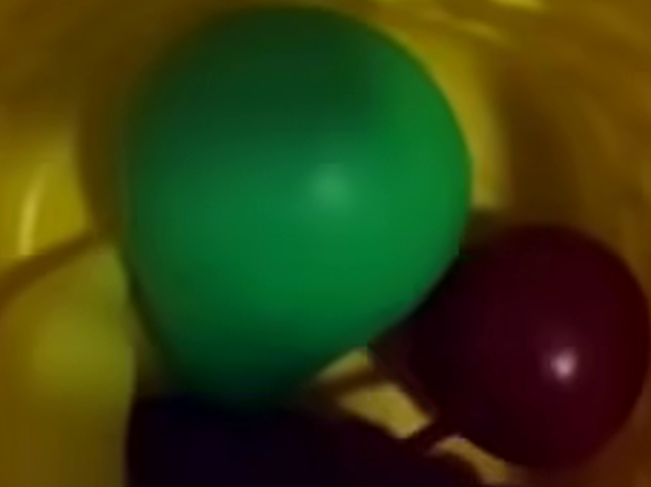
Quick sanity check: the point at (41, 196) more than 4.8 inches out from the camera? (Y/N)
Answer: Y.
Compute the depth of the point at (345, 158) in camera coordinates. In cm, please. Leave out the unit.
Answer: 19.2
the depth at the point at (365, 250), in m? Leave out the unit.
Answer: 0.194
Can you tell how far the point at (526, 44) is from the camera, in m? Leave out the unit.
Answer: 0.222
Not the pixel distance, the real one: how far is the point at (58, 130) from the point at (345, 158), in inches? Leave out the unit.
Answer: 2.6
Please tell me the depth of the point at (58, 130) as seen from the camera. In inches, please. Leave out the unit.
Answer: 8.8
